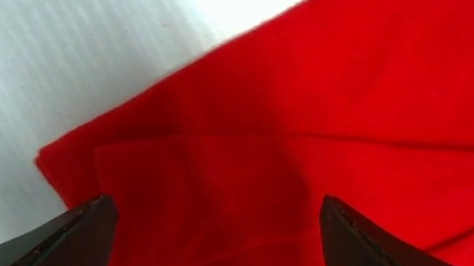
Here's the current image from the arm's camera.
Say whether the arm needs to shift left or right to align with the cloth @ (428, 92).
Right
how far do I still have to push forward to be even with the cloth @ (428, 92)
4.0 centimetres
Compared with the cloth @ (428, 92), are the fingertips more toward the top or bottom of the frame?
Bottom
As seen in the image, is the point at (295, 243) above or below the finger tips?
Below
